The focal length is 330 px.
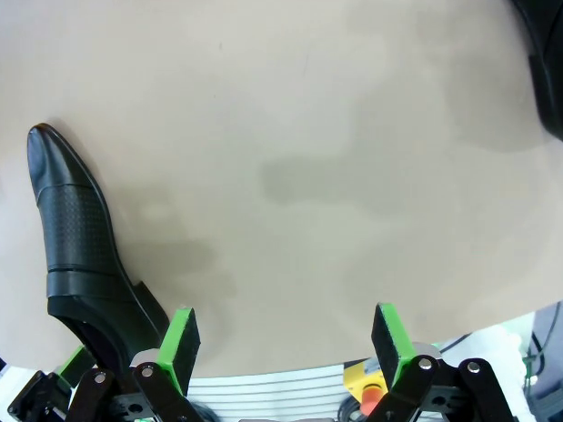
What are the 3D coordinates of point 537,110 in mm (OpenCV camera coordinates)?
(210, -84, 204)

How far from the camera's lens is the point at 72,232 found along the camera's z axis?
0.254 m

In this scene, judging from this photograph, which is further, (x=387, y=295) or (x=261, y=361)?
(x=261, y=361)

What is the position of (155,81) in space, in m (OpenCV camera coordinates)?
(-0.103, -0.107, 0.243)

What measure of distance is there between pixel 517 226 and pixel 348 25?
0.735ft

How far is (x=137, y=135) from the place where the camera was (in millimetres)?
265

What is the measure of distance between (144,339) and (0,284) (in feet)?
1.186

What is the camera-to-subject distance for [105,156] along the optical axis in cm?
27.8

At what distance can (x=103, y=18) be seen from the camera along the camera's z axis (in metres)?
0.224

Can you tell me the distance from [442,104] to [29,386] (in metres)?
0.412

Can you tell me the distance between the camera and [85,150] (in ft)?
0.911

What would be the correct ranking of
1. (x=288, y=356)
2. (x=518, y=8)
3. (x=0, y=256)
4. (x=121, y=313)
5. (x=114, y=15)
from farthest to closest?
(x=0, y=256) > (x=288, y=356) > (x=121, y=313) > (x=114, y=15) > (x=518, y=8)

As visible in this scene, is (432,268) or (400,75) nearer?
(400,75)

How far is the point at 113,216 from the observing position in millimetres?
303

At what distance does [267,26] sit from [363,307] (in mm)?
260

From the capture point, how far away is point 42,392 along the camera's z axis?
19.8cm

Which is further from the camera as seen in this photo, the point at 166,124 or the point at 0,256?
the point at 0,256

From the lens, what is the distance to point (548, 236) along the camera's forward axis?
0.800ft

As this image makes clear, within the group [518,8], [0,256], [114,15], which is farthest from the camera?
[0,256]

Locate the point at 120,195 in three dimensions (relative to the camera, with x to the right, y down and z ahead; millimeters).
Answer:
(-155, -16, 292)

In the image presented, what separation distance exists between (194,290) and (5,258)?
1.087ft

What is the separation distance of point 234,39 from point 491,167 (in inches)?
8.94

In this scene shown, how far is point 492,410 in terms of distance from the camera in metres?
0.065
